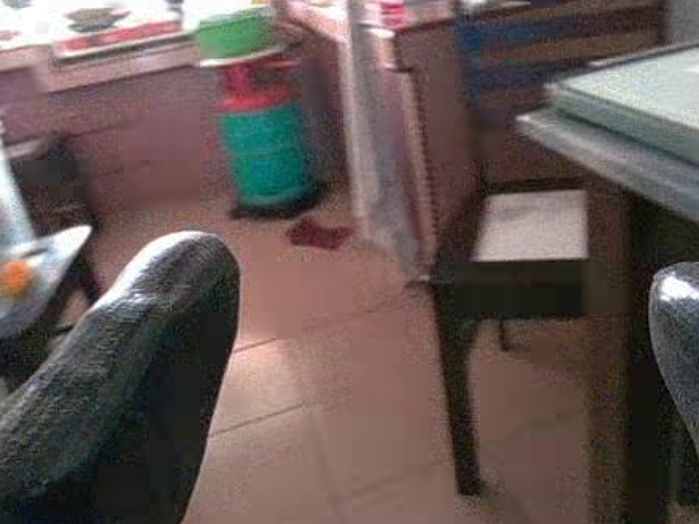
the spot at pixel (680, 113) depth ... 0.390 meters
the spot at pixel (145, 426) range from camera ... 0.070 meters
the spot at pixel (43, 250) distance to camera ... 1.238 meters
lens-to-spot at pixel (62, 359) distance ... 0.071 meters
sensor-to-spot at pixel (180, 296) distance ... 0.082 meters
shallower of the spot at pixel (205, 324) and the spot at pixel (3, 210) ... The spot at pixel (205, 324)
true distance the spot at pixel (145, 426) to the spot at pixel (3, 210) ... 1.270 meters
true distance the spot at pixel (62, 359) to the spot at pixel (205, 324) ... 0.021 meters
